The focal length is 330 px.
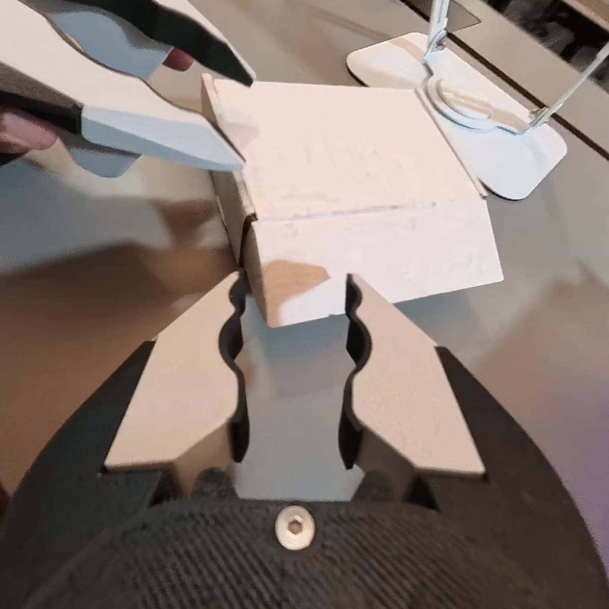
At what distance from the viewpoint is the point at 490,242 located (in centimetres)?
19.9

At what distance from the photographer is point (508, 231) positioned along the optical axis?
11.12 inches

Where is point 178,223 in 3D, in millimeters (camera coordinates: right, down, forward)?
(-80, -51, 202)

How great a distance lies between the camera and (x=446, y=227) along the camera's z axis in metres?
0.190

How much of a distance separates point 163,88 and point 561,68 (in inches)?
21.69

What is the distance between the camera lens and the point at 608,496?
198 mm

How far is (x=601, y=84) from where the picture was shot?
8.017 feet

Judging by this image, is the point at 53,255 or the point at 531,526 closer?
the point at 531,526

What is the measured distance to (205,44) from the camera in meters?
0.145

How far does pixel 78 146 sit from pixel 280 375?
0.466 feet

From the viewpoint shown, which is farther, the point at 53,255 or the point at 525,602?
the point at 53,255

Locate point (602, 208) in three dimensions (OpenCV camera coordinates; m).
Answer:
(0.300, -0.097, 0.336)

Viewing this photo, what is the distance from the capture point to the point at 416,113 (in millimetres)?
221

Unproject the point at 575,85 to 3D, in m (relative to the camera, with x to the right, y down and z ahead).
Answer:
(0.219, -0.177, 0.268)

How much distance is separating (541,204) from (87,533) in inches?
15.32

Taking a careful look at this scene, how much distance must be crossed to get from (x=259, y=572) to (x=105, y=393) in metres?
0.053

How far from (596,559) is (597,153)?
0.493m

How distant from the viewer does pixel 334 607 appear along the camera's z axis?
0.140ft

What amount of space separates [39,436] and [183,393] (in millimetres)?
113

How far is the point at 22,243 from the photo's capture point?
0.564 feet
